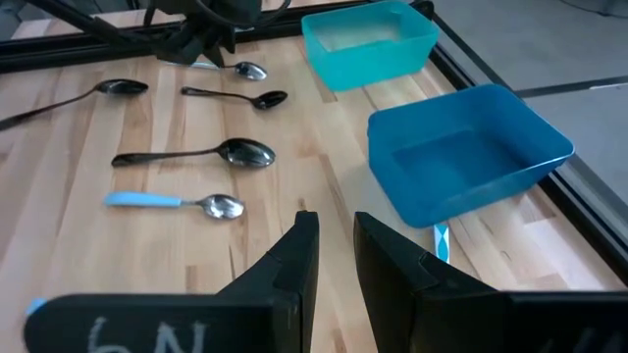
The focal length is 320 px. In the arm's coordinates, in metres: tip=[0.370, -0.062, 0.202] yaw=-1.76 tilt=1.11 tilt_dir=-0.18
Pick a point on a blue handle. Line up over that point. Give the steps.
Blue handle: at (121, 197)
Where the gripper would land: below the picture
Offset right in the picture ≈ -0.232 m
Offset up in the picture ≈ 0.162 m
Picture right, in the arm's axes = (cos(yaw), sin(yaw)) = (cos(-1.76), sin(-1.76)) = (-0.188, -0.982)
Picture up, in the arm's axes = (-sin(yaw), cos(yaw)) = (0.982, -0.188)
Move = offset right × picture right + offset up × picture up = -0.232 × (-0.188, -0.982) + 0.162 × (0.982, -0.188) = (0.203, 0.197) m
Goal = tip + move = (0.370, -0.062) + (0.203, 0.197) = (0.573, 0.135) m
Distance to move = √(0.203² + 0.197²) = 0.283 m
Lined up before the move (within 0.02 m)? 0.283 ≥ 0.02, so no
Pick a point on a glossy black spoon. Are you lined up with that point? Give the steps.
Glossy black spoon: at (242, 152)
Where the gripper would land: below the picture
Offset right in the picture ≈ -0.100 m
Offset up in the picture ≈ 0.224 m
Picture right, in the arm's axes = (cos(yaw), sin(yaw)) = (cos(-1.76), sin(-1.76)) = (-0.188, -0.982)
Picture up, in the arm's axes = (-sin(yaw), cos(yaw)) = (0.982, -0.188)
Move = offset right × picture right + offset up × picture up = -0.100 × (-0.188, -0.982) + 0.224 × (0.982, -0.188) = (0.239, 0.056) m
Goal = tip + move = (0.370, -0.062) + (0.239, 0.056) = (0.609, -0.006) m
Distance to move = √(0.239² + 0.056²) = 0.245 m
Lined up (within 0.02 m)? 0.245 ≥ 0.02, so no
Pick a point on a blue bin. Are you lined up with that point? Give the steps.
Blue bin: at (465, 147)
Where the gripper would land: below the picture
Offset right in the picture ≈ 0.180 m
Offset up in the picture ≈ 0.239 m
Picture right, in the arm's axes = (cos(yaw), sin(yaw)) = (cos(-1.76), sin(-1.76)) = (-0.188, -0.982)
Picture up, in the arm's axes = (-sin(yaw), cos(yaw)) = (0.982, -0.188)
Move = offset right × picture right + offset up × picture up = 0.180 × (-0.188, -0.982) + 0.239 × (0.982, -0.188) = (0.201, -0.222) m
Goal = tip + move = (0.370, -0.062) + (0.201, -0.222) = (0.571, -0.284) m
Distance to move = √(0.201² + (-0.222)²) = 0.299 m
Lined up (within 0.02 m)? 0.299 ≥ 0.02, so no
